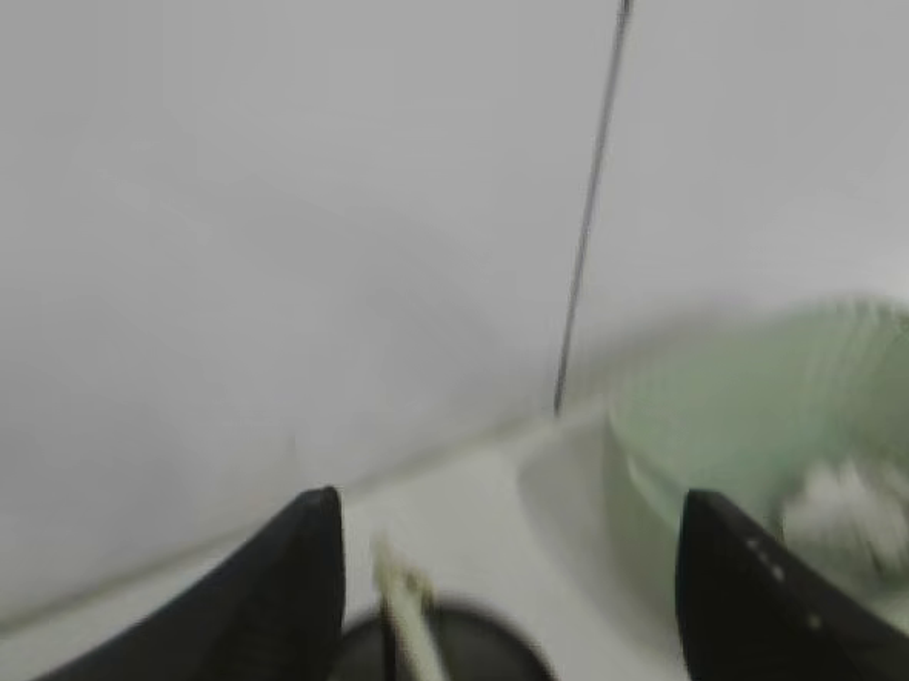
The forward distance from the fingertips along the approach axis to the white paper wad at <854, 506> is 22.9 centimetres.
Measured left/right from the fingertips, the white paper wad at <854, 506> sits 17.8 centimetres right.
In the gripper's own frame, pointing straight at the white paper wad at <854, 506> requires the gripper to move down.
